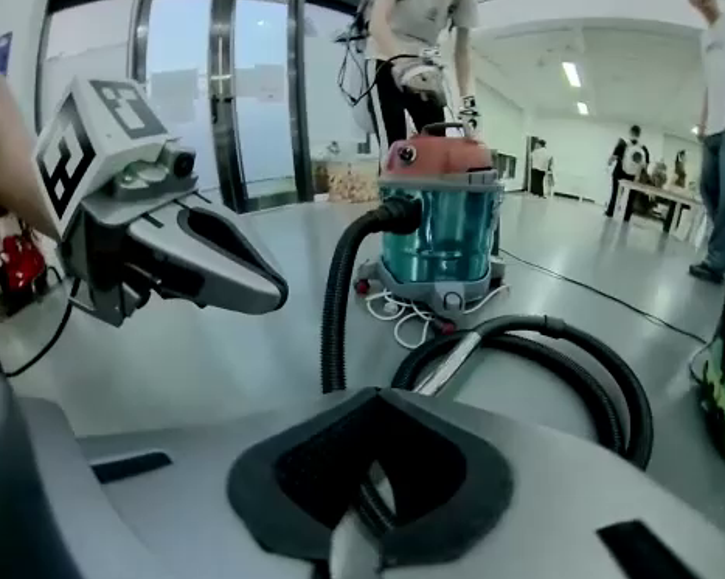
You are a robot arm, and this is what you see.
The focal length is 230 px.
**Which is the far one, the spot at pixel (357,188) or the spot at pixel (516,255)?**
the spot at pixel (357,188)

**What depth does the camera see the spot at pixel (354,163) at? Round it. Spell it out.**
two hundred thirty-five centimetres

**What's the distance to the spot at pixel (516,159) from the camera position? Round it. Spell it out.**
five hundred twelve centimetres

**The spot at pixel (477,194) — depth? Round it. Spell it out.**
forty-five centimetres

